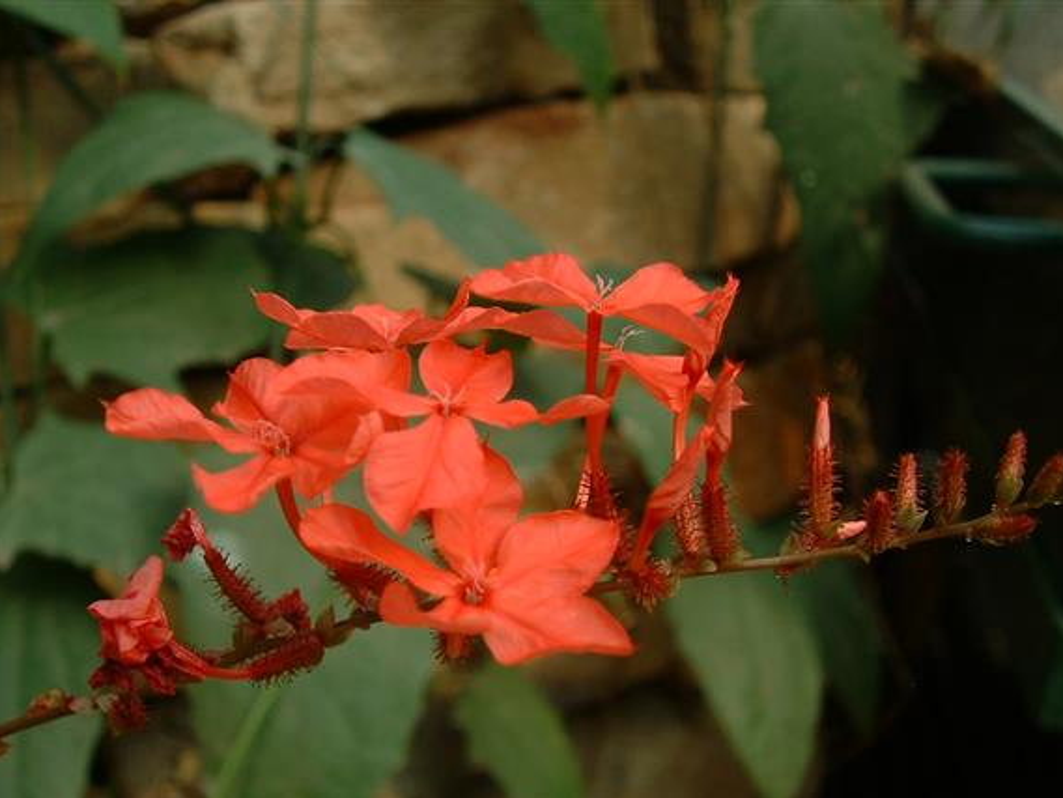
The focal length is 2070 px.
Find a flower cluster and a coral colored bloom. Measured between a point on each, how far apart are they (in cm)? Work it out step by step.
Flower cluster: pixel (453, 462), depth ~ 19.1 cm
Coral colored bloom: pixel (492, 570), depth ~ 19.4 cm
Difference across the image ~ 1.1 cm
Depth difference = 19.4 - 19.1 = 0.3 cm
Distance = sqrt(difference across the image**2 + depth difference**2) = sqrt(1.1**2 + 0.3**2) = 1.1 cm
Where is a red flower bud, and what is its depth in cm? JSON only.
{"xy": [822, 475], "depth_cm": 21.2}
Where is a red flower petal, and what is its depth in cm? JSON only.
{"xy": [370, 548], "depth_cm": 18.9}
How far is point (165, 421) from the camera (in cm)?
20.1
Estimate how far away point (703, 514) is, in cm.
20.8
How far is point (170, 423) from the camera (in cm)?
20.1
